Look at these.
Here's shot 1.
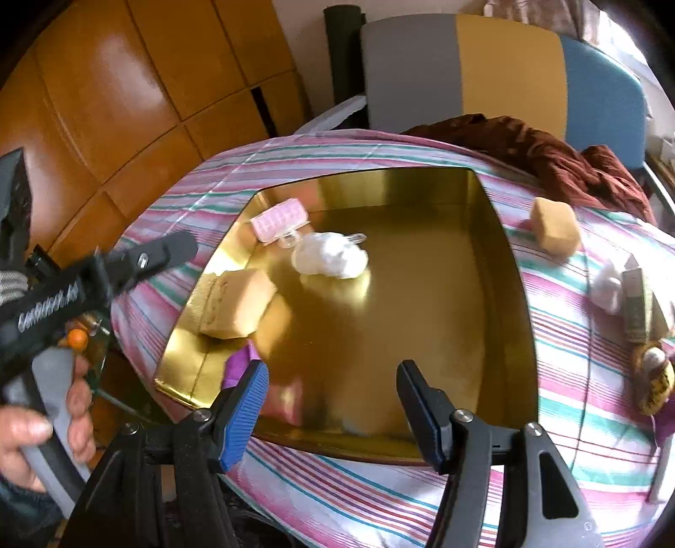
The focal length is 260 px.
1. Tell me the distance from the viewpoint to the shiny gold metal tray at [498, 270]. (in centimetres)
18.6 cm
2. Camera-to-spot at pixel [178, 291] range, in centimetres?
32.0 cm
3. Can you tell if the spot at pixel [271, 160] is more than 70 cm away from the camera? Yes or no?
No
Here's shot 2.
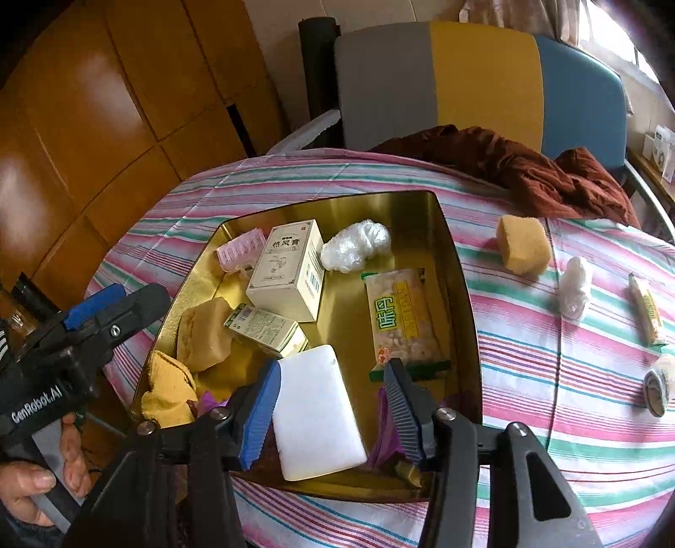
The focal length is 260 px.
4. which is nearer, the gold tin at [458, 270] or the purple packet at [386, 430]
The purple packet
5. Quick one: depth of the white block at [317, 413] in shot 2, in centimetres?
16.5 cm
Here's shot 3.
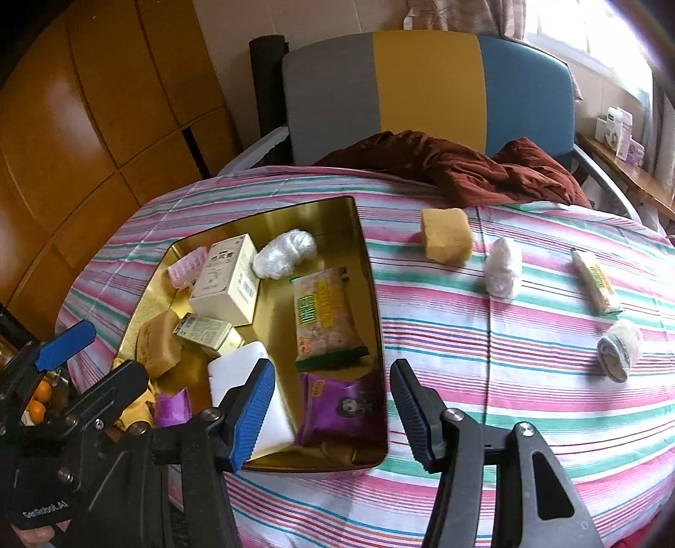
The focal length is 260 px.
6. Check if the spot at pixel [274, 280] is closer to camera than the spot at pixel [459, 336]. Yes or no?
No
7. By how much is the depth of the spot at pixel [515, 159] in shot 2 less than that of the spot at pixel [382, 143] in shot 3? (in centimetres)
15.5 cm
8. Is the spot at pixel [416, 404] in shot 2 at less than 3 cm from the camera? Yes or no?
No
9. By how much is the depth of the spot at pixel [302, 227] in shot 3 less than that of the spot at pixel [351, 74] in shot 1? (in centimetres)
45.5 cm
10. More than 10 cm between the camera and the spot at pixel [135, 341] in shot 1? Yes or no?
Yes
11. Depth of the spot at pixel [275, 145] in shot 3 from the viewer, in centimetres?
84.0 cm
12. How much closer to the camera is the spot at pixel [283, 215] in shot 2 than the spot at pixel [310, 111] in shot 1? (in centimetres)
89.4 cm
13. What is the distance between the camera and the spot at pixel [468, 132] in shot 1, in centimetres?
35.6 cm
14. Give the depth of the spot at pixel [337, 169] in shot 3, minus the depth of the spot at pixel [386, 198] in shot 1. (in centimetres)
15.1 cm
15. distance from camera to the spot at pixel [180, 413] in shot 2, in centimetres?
17.6 cm
